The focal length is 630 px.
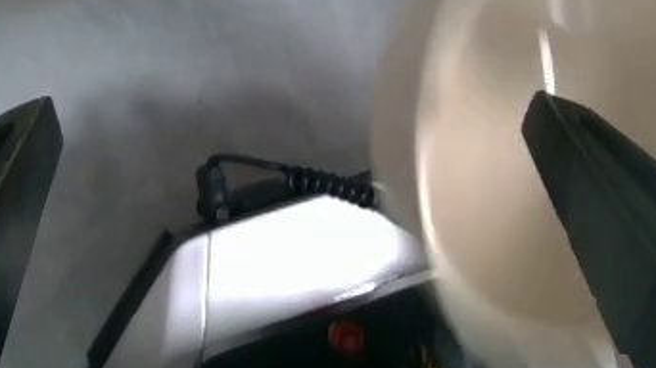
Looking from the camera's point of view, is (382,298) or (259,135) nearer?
(382,298)

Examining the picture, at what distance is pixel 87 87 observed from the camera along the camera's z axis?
2.138 feet

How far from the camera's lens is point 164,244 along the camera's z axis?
49.6cm

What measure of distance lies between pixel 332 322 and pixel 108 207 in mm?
298

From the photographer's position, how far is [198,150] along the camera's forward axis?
702mm

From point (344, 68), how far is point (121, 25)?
267mm

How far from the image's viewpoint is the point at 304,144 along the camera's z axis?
74.6 cm

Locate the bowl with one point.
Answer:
[492, 158]

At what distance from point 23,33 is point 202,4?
0.651 ft

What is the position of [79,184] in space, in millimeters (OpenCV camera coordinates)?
(-272, 1, 657)

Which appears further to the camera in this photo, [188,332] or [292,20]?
[292,20]

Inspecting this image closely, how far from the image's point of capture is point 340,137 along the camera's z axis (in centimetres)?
76.1

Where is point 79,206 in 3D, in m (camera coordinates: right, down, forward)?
(-0.272, 0.024, 0.659)

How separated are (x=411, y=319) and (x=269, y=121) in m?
0.29

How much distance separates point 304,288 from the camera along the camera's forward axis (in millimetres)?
514

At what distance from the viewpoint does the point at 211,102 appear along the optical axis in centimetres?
70.4

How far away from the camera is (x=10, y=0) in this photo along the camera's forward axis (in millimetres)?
479
